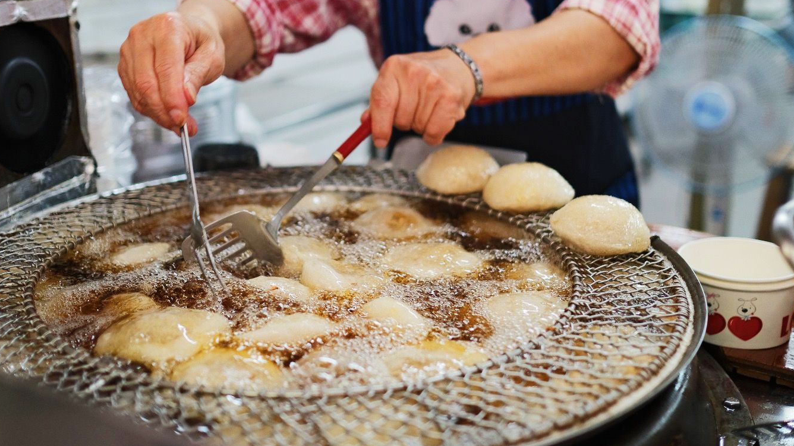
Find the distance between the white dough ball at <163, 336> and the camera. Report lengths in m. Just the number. 0.893
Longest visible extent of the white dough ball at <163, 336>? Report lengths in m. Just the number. 0.115
